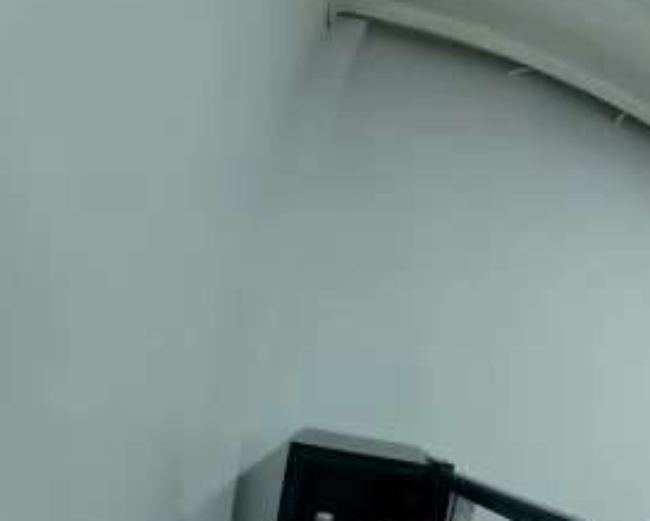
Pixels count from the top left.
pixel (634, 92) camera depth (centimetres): 129.0
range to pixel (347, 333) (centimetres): 116.6
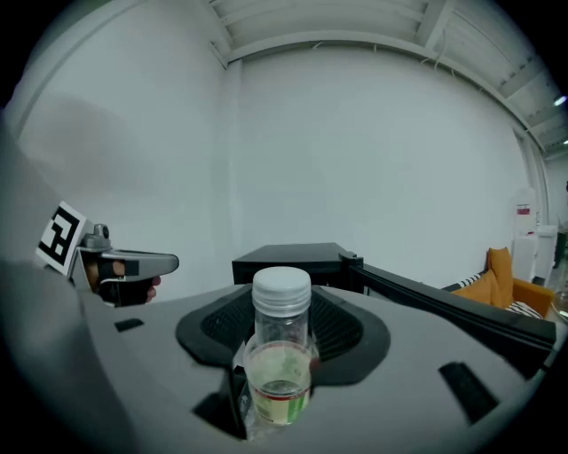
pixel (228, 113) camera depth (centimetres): 75.2
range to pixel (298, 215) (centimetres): 70.1
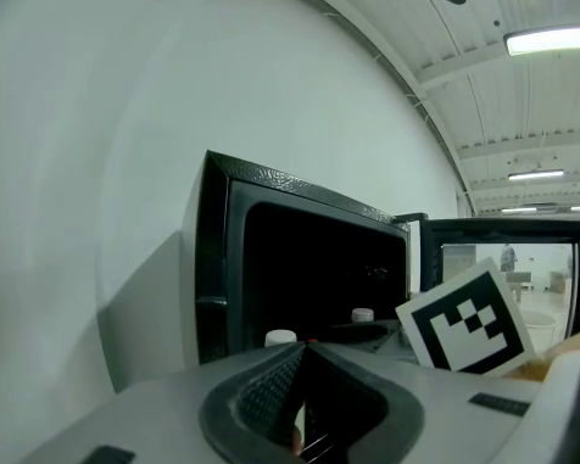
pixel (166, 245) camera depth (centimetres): 39.4
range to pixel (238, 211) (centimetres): 14.2
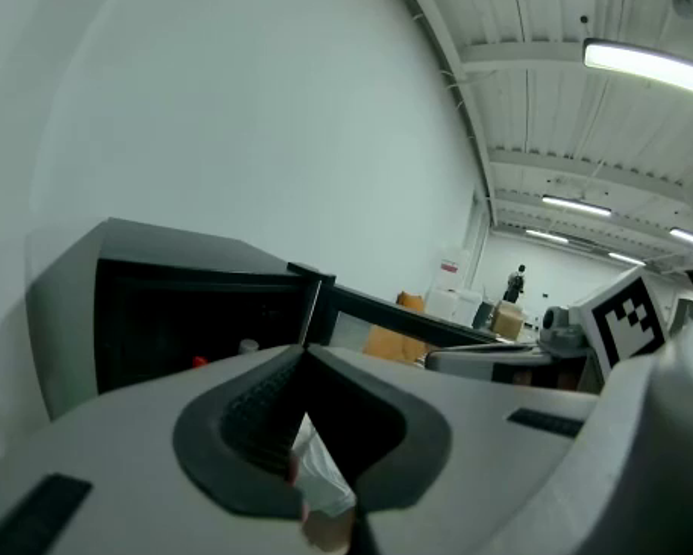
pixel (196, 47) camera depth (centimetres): 31.8
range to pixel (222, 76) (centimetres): 40.6
